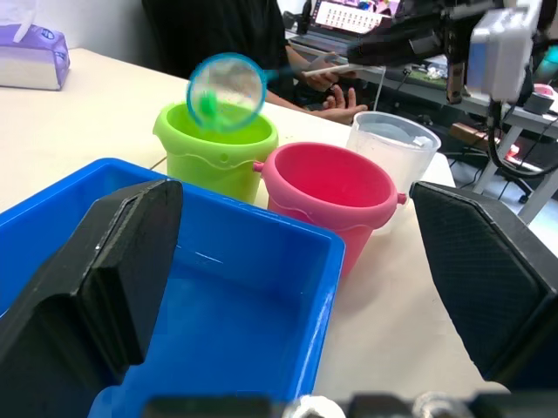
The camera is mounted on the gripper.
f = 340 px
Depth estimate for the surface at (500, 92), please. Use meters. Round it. roughly 0.20 meters
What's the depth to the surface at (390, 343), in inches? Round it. roughly 10 inches
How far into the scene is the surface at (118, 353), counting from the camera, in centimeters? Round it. roughly 7 centimeters
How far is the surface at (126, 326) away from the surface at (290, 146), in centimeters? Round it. roughly 26 centimeters
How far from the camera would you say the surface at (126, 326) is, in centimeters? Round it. roughly 6 centimeters
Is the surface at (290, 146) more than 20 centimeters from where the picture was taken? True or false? true
